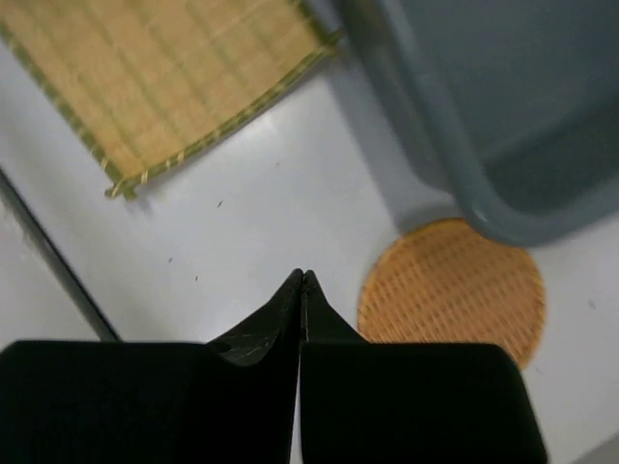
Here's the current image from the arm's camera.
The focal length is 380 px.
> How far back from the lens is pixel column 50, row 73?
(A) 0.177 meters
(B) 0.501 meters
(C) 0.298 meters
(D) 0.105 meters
(C) 0.298 meters
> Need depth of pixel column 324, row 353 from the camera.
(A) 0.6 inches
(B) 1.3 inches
(B) 1.3 inches
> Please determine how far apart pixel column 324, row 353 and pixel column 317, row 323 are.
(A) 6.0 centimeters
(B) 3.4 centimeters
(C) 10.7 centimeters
(A) 6.0 centimeters
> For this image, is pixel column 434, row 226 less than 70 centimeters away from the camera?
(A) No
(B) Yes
(B) Yes
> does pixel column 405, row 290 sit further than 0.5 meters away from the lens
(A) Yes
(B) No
(B) No
